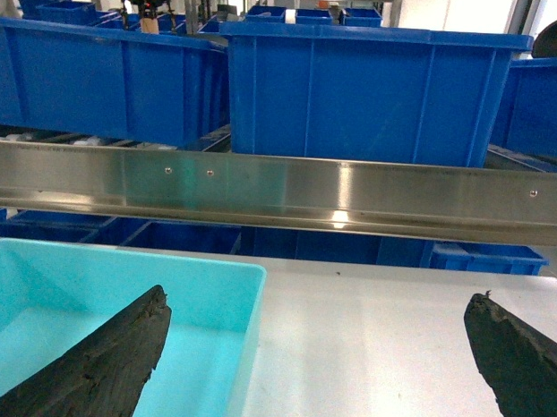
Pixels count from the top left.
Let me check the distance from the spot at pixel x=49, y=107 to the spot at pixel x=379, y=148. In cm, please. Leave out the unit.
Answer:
55.5
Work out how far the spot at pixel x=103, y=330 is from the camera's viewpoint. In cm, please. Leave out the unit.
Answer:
7.9
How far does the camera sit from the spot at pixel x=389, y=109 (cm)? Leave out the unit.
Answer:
43.1
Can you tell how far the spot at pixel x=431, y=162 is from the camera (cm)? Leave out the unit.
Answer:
45.6
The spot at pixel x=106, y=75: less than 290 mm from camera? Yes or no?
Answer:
No
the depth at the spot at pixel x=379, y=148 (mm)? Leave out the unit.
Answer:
452
